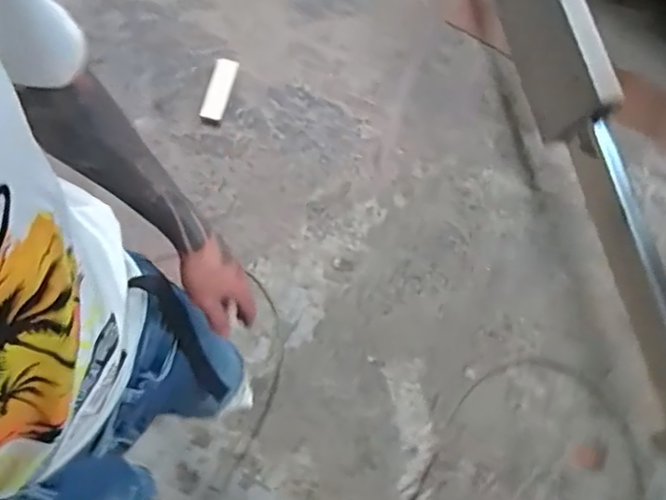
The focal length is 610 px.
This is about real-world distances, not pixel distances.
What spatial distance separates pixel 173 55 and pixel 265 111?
285mm

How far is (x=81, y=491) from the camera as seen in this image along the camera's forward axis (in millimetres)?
630

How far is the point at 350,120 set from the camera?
1641 mm

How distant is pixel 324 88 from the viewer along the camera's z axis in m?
1.679

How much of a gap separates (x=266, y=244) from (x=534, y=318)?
0.681 metres

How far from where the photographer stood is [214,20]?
173.3cm

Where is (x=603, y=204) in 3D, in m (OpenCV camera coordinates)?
(0.663, -0.111, 1.495)

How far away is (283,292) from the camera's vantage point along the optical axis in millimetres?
1492

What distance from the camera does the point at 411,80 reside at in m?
1.717

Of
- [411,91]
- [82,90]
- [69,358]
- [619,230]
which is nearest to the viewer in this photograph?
[69,358]

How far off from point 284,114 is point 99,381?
122.4 centimetres

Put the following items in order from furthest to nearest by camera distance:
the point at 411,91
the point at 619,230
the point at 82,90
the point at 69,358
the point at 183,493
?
the point at 411,91, the point at 619,230, the point at 183,493, the point at 82,90, the point at 69,358

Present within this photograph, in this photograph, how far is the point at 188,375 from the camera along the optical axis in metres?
0.709

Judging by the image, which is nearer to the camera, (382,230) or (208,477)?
(208,477)

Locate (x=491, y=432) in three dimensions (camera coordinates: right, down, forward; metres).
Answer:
(0.367, 0.423, 1.416)

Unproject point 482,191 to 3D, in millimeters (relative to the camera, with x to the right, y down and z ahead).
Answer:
(401, -156, 1634)

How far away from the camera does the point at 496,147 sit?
1.652 m

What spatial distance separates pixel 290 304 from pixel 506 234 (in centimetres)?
59.6

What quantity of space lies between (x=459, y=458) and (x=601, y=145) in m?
0.756

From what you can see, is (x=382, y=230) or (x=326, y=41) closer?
(x=382, y=230)

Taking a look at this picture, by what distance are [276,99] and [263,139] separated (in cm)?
14.2

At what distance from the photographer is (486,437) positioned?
1.407 meters
